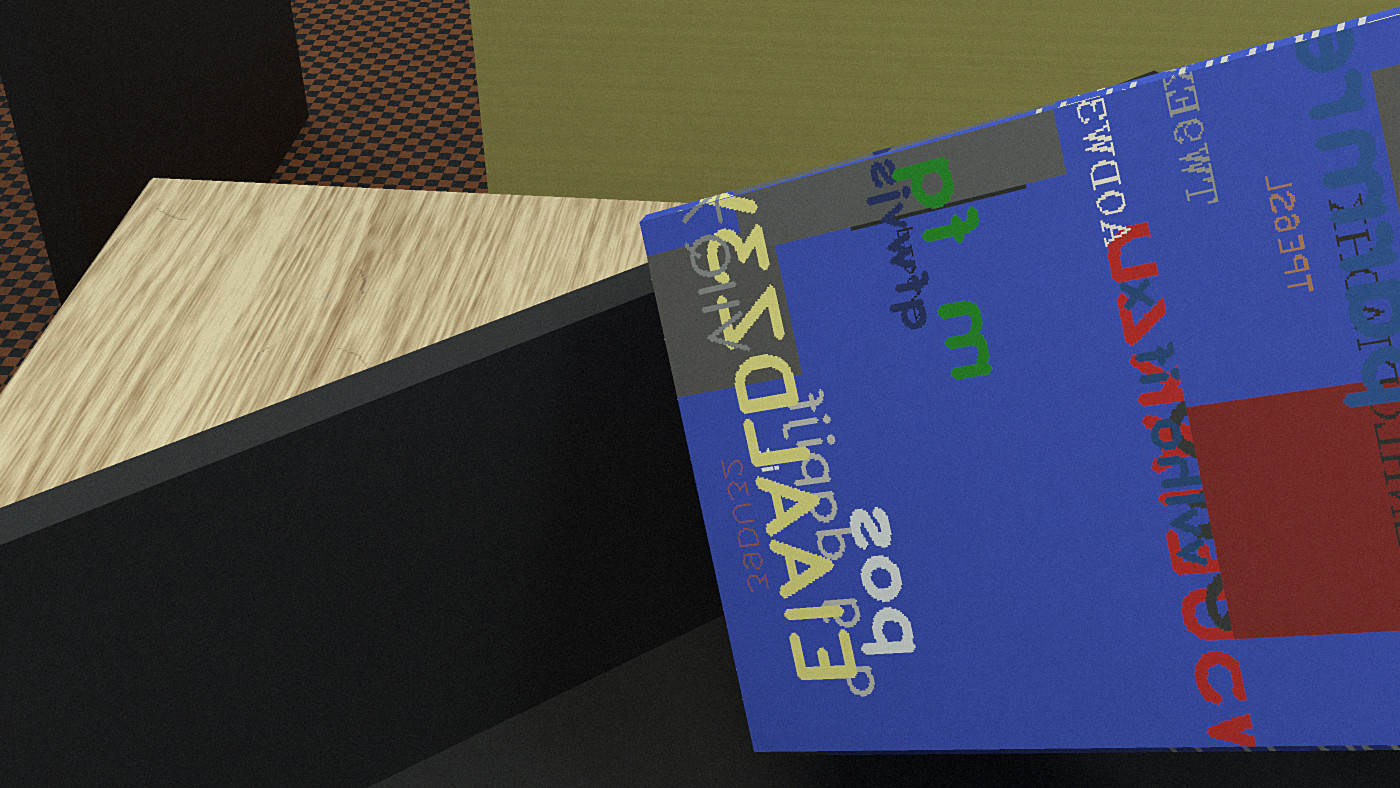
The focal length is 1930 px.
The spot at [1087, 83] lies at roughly 808 millimetres from the camera.
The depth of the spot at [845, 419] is 246 millimetres.
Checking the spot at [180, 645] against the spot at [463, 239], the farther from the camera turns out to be the spot at [463, 239].
